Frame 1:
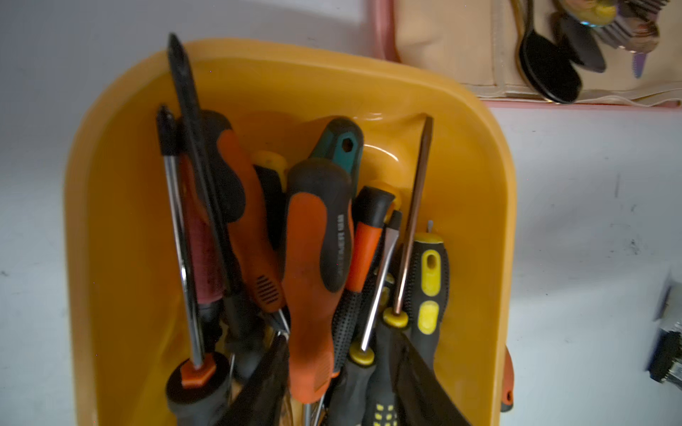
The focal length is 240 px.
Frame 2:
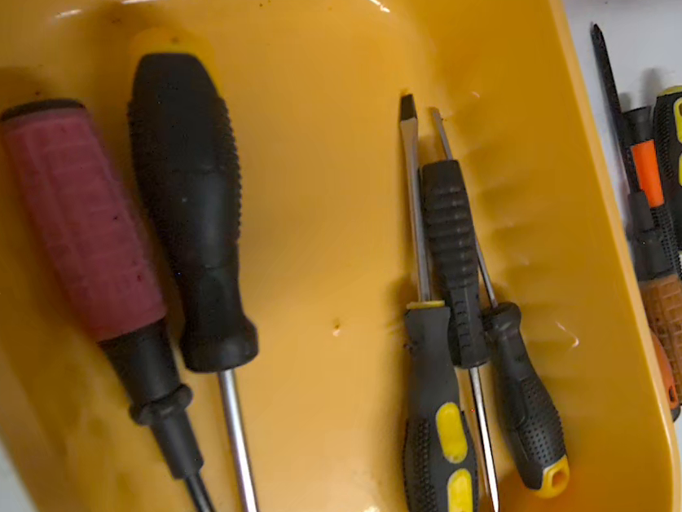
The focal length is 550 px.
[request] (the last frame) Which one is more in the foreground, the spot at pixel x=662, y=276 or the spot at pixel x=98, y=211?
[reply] spot at pixel x=98, y=211
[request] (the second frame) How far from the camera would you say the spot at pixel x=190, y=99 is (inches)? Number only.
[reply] 6.2
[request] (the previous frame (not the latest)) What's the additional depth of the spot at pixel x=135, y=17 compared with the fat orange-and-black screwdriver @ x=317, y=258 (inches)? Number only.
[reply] 1.1
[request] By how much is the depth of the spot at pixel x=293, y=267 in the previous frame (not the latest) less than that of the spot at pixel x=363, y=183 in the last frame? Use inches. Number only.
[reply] 4.4
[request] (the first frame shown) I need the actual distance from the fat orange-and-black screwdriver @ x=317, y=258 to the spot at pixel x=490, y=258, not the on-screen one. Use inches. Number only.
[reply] 3.2
